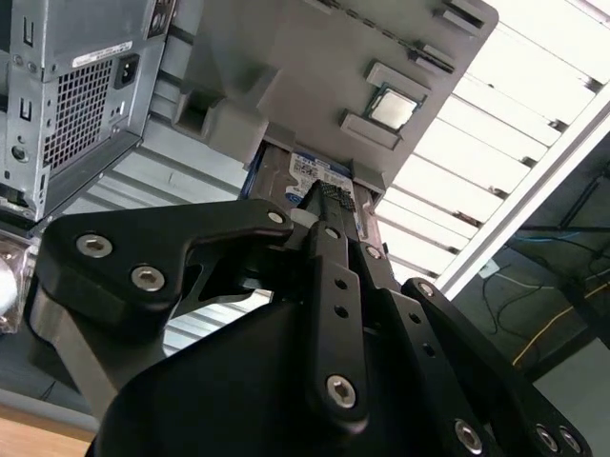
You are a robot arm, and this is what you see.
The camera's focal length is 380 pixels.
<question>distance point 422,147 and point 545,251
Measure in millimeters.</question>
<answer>It comes to 1281 millimeters.</answer>
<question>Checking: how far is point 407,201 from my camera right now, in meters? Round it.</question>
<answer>Close to 0.40 meters.</answer>
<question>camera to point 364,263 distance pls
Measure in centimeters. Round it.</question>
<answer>It's roughly 12 centimeters from the lens.</answer>
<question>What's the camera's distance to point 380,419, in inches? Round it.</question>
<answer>Maybe 3 inches.</answer>
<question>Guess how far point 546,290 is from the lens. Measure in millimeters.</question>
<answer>Point 546,290 sits about 1490 millimeters away.</answer>
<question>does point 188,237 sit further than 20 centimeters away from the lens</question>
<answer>no</answer>
